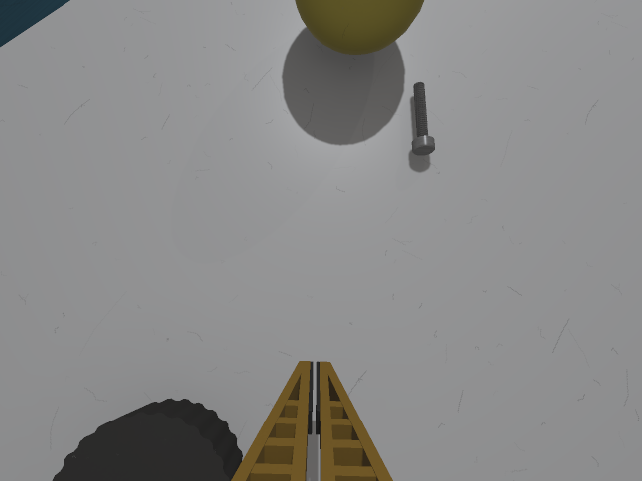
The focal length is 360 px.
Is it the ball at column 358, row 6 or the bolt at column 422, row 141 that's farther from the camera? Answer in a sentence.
I think the bolt.
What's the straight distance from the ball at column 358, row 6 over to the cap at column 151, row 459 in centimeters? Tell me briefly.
Best guess: 16.6 cm.
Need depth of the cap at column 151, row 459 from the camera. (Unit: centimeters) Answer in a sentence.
It's roughly 10.5 cm from the lens.
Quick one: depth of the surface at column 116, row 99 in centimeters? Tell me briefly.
16.2 cm, roughly.
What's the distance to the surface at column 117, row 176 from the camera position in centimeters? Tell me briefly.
Roughly 15.3 cm from the viewpoint.
